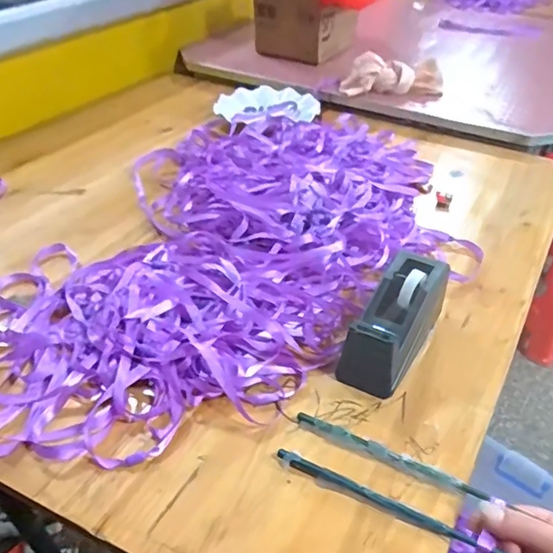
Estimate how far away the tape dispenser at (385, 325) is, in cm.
52.5
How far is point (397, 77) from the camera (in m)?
0.978
